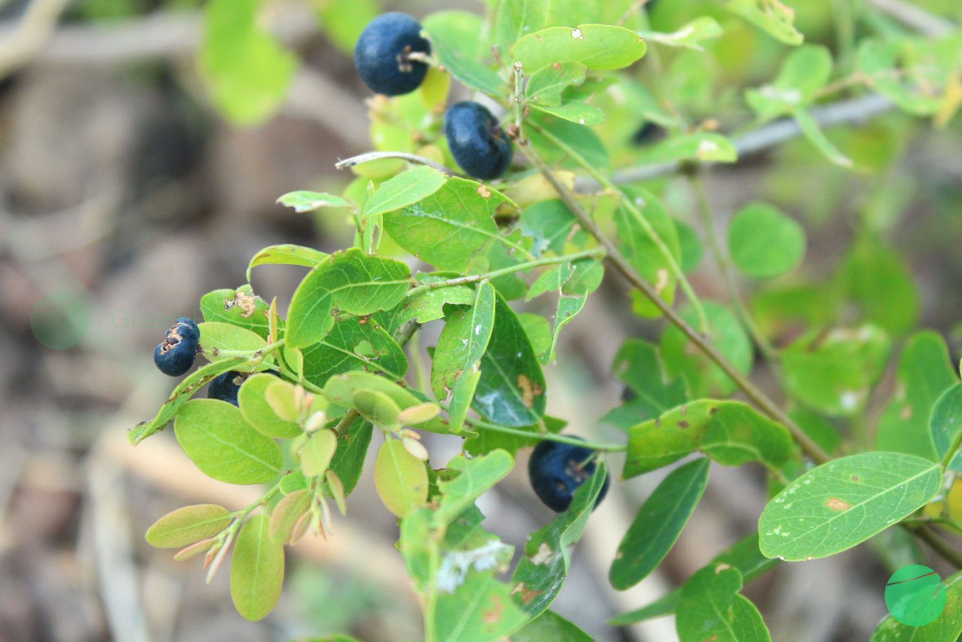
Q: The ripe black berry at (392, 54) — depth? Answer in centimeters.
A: 9.7 cm
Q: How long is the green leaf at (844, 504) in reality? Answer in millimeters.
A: 17 mm
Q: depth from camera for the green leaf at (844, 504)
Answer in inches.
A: 3.1 in
